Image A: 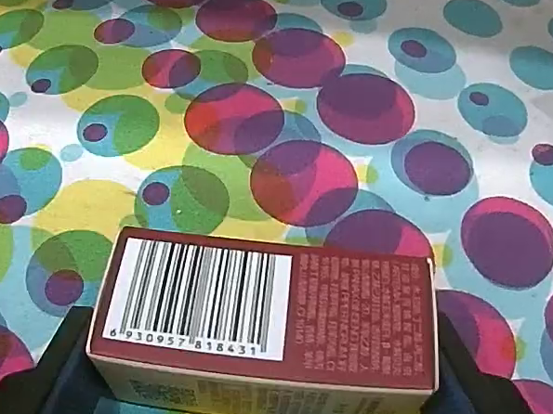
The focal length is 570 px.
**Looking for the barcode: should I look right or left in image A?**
left

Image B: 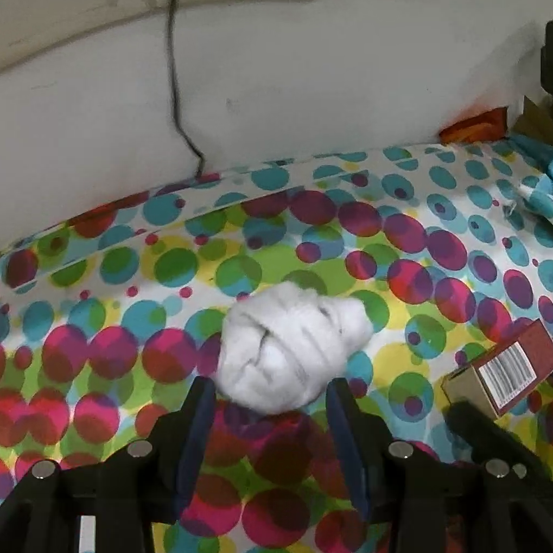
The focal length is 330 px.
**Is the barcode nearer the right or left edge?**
right

